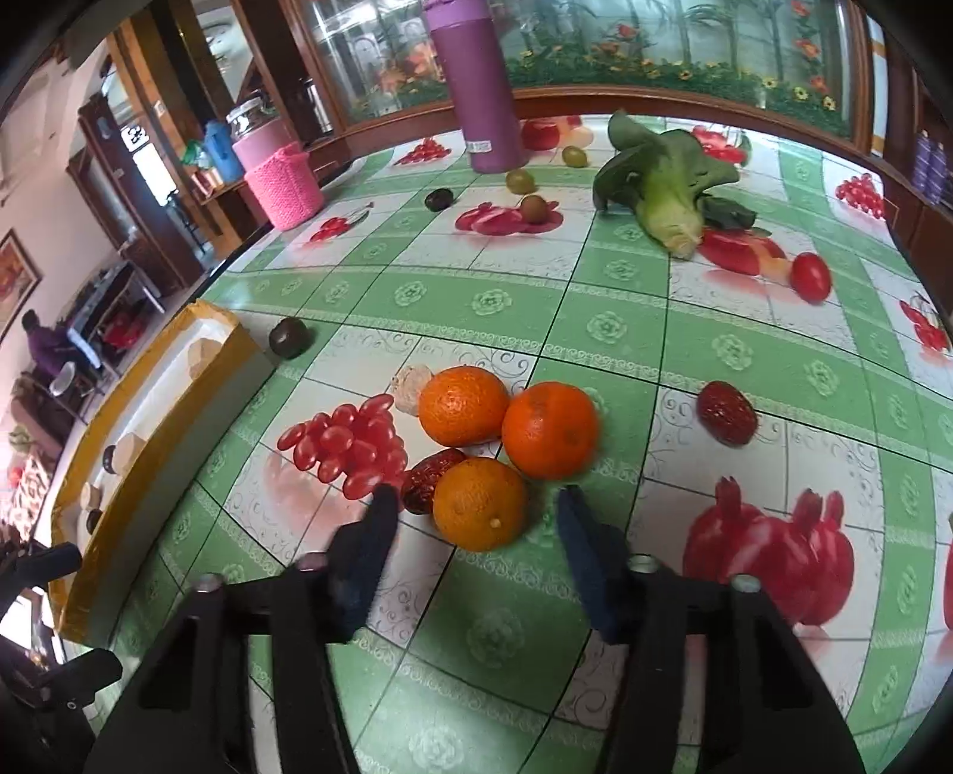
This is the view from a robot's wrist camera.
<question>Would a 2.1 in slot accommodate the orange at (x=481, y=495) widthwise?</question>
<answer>Yes.</answer>
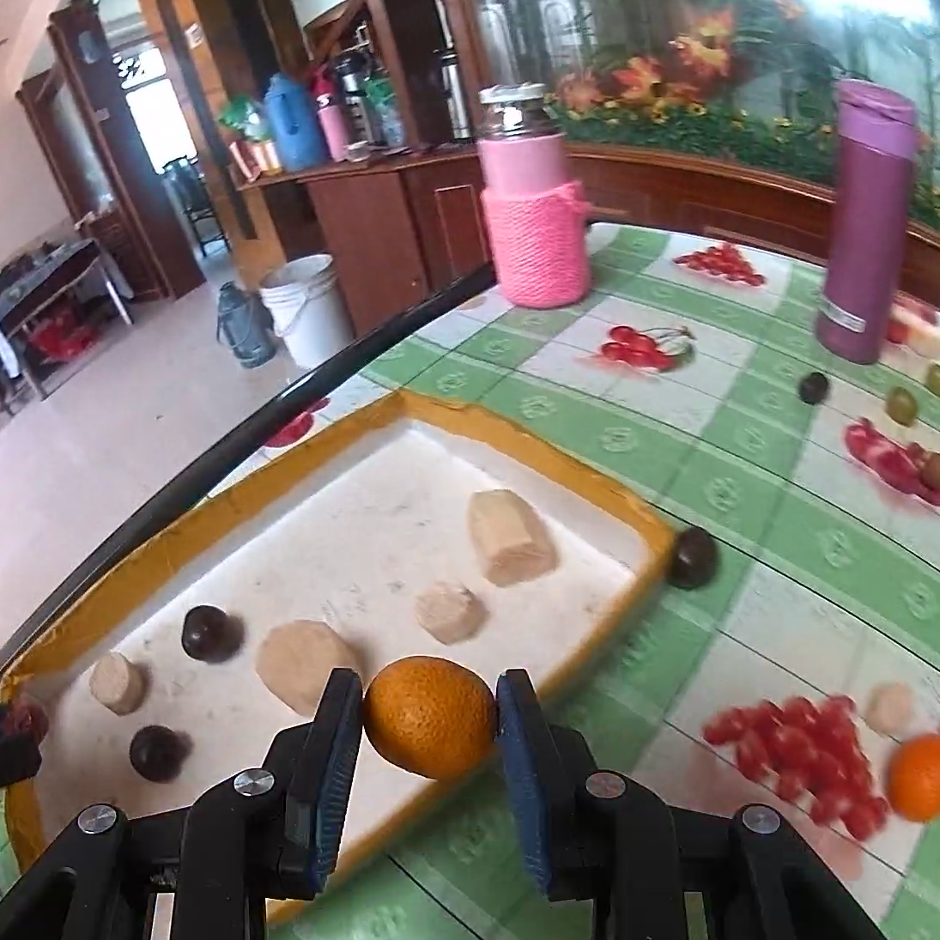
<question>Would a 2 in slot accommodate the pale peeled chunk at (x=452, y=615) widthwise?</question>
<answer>Yes.</answer>
